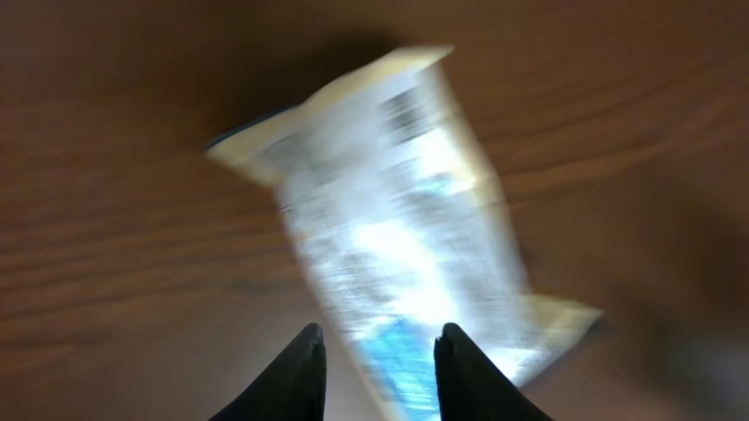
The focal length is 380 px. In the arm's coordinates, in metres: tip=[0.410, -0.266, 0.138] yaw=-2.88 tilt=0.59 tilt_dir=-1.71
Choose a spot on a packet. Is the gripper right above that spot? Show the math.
Packet: pixel (368, 159)
Spot straight below the gripper: (317, 285)
Error right in the picture ≈ 0.020 m
Error up in the picture ≈ 0.069 m
Picture right, in the arm's axes = (cos(yaw), sin(yaw)) = (cos(-2.88), sin(-2.88)) = (-0.966, -0.259)
Picture up, in the arm's axes = (-sin(yaw), cos(yaw)) = (0.259, -0.966)
Move = error right × picture right + error up × picture up = 0.020 × (-0.966, -0.259) + 0.069 × (0.259, -0.966) = (-0.001, -0.072) m
Goal = tip + move = (0.410, -0.266) + (-0.001, -0.072) = (0.409, -0.338) m
Length of the move = √((-0.001)² + (-0.072)²) = 0.072 m
Lined up (within 0.02 m)? 0.072 ≥ 0.02, so no
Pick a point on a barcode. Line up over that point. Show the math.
Barcode: pixel (406, 122)
Spot straight below the gripper: (317, 285)
Error right in the picture ≈ 0.039 m
Error up in the picture ≈ 0.088 m
Picture right, in the arm's axes = (cos(yaw), sin(yaw)) = (cos(-2.88), sin(-2.88)) = (-0.966, -0.259)
Picture up, in the arm's axes = (-sin(yaw), cos(yaw)) = (0.259, -0.966)
Move = error right × picture right + error up × picture up = 0.039 × (-0.966, -0.259) + 0.088 × (0.259, -0.966) = (-0.015, -0.095) m
Goal = tip + move = (0.410, -0.266) + (-0.015, -0.095) = (0.395, -0.361) m
Length of the move = √((-0.015)² + (-0.095)²) = 0.096 m
Lined up before the move (within 0.02 m)? 0.096 ≥ 0.02, so no
